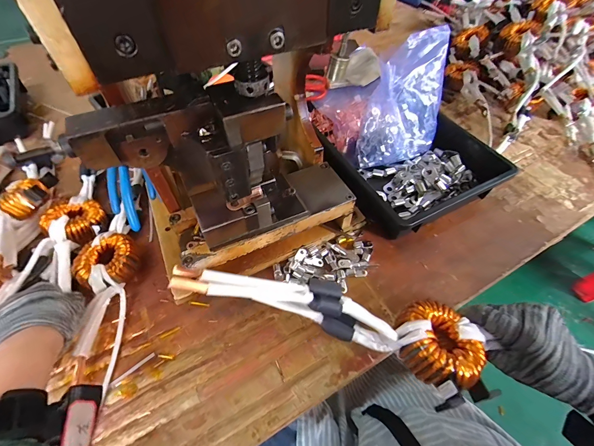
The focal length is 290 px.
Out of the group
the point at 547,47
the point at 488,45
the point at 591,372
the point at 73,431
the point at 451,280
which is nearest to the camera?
the point at 73,431

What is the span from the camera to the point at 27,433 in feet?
0.678

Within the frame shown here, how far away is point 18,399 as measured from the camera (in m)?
0.214

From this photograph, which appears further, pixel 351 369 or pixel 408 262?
pixel 408 262

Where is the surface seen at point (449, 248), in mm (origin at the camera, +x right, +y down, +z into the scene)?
(243, 40, 458)

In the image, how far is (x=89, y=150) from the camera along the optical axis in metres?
0.234

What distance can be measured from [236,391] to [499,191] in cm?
53.3

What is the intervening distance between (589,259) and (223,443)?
1624 mm

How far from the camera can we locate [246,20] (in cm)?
19.3

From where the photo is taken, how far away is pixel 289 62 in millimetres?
401

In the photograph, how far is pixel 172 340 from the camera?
1.208 feet

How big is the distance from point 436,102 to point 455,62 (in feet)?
1.131

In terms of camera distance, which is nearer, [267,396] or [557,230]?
[267,396]

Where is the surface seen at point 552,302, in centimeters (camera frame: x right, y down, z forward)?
(103.3, 32.0, 116.3)

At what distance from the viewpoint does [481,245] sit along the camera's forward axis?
45.7cm

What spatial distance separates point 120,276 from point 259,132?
0.283m

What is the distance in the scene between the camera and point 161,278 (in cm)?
41.6

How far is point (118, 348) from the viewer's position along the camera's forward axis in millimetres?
359

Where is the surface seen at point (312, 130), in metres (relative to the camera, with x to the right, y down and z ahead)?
(0.024, -0.141, 0.443)

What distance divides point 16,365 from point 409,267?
44.3 centimetres

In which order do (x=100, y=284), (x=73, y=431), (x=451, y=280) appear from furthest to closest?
(x=451, y=280)
(x=100, y=284)
(x=73, y=431)

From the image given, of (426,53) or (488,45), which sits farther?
(488,45)

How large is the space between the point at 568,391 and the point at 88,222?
0.604m
